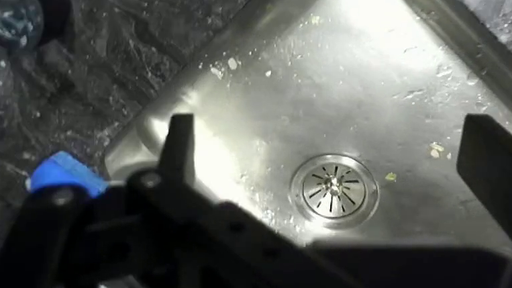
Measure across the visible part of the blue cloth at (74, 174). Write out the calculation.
Real span ≈ 6.9 cm
Edges: (34, 171), (99, 176)
Span in the image = √((99 − 34)² + (176 − 171)²) = 65 px
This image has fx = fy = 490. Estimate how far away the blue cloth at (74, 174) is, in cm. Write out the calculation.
Depth = focal length × real span / span in the image = 490 × 6.9 / 65 = 52.0 cm
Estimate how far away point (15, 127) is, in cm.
54.4
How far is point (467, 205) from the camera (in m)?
0.45
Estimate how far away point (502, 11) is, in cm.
41.4
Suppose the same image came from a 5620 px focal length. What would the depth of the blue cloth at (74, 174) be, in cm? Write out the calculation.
Depth = focal length × real span / span in the image = 5620 × 6.9 / 65 = 596.6 cm
